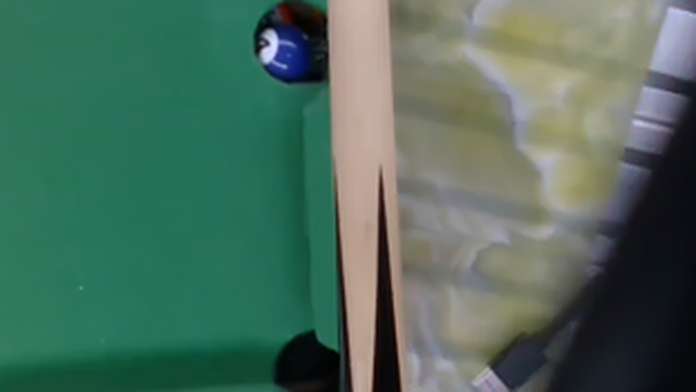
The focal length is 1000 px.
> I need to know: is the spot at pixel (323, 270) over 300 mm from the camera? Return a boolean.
true
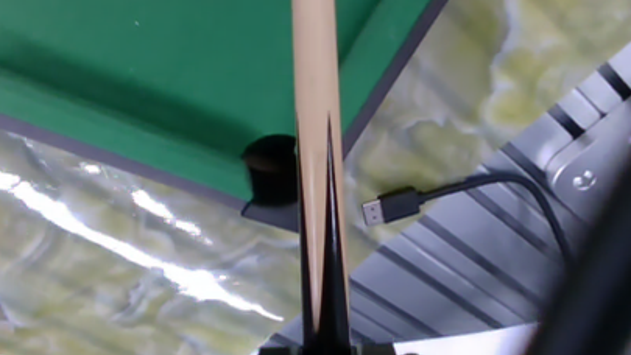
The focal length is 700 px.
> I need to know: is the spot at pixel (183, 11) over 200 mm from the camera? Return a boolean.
true
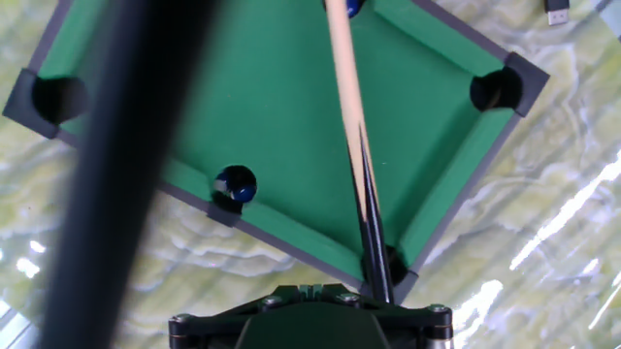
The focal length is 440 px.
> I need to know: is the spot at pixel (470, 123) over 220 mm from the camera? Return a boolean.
true
